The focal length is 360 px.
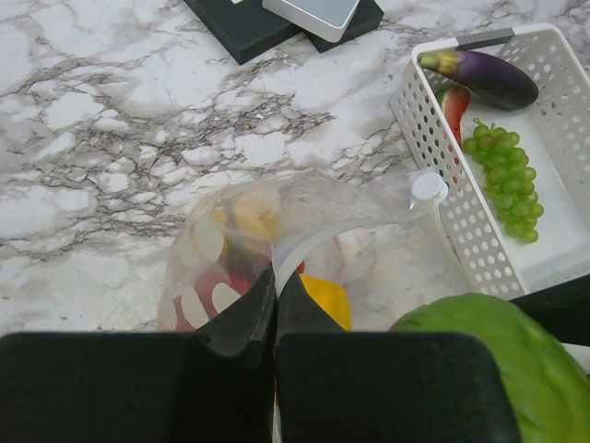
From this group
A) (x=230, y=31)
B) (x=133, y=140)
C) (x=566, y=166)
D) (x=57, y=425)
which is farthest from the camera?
(x=566, y=166)

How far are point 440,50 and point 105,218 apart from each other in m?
0.391

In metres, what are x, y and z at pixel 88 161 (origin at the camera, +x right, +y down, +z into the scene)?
(-0.218, -0.067, 0.373)

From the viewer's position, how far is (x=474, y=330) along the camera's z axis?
0.122 metres

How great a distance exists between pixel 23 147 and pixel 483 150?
51.1cm

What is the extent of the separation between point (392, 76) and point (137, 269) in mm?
388

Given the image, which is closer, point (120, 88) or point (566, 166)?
point (120, 88)

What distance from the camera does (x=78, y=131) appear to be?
38.0cm

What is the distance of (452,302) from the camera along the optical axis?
0.447 ft

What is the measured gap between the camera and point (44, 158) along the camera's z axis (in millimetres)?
367

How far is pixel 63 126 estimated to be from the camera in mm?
379

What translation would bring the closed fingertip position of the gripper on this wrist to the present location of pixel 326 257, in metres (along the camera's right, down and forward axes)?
(0.038, 0.015, 0.241)

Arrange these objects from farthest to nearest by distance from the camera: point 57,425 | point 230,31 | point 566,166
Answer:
1. point 566,166
2. point 230,31
3. point 57,425

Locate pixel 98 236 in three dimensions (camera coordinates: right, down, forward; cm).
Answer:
(-19.8, 1.1, 35.5)

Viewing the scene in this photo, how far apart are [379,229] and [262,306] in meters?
0.330

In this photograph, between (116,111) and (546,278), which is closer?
(116,111)

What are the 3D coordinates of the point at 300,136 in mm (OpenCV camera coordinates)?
(3, -105, 424)

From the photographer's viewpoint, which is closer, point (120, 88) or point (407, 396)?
point (407, 396)

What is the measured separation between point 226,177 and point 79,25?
25.2 centimetres

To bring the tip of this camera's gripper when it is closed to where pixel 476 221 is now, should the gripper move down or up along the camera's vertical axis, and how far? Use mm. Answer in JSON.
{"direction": "up", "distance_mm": 24}

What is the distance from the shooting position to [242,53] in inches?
16.61

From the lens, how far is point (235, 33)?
0.420 metres

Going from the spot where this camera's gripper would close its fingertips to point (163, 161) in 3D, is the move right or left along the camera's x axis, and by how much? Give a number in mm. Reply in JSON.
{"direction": "left", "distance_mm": 138}

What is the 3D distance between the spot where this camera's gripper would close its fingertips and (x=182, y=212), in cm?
25.5

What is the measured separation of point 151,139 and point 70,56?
0.137m

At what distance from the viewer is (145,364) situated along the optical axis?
0.103 ft

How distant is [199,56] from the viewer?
1.413 ft
